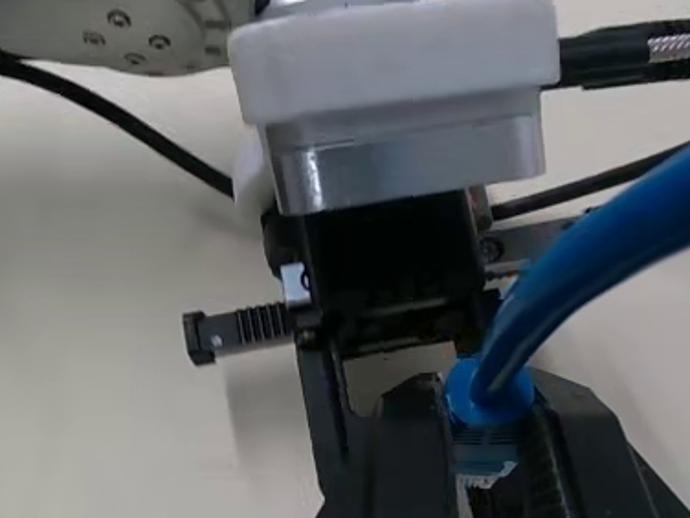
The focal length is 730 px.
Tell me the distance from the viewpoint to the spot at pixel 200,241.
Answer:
263 mm
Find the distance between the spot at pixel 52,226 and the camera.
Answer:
275 mm
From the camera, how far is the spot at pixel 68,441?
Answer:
217 mm
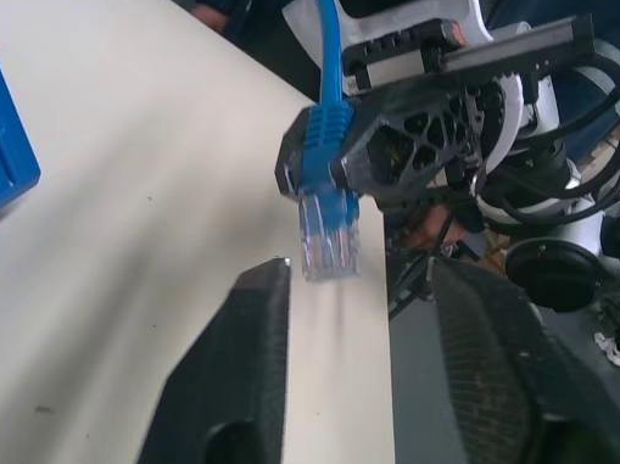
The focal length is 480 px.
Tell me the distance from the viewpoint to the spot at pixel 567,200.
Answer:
295 mm
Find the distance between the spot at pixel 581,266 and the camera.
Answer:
306 mm
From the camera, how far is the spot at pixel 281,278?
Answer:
87 mm
